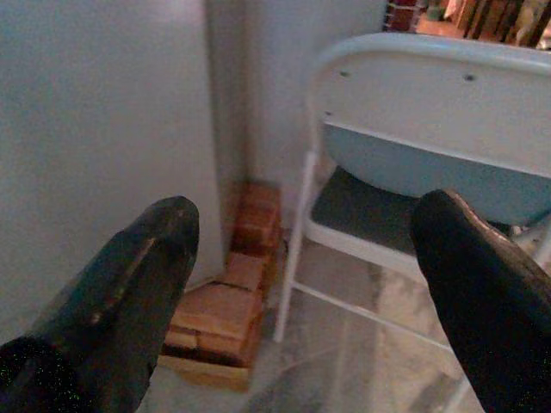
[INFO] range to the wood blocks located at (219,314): 75 centimeters
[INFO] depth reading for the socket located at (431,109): socket not found
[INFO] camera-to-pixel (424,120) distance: 49 centimeters
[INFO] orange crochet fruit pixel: not in the image
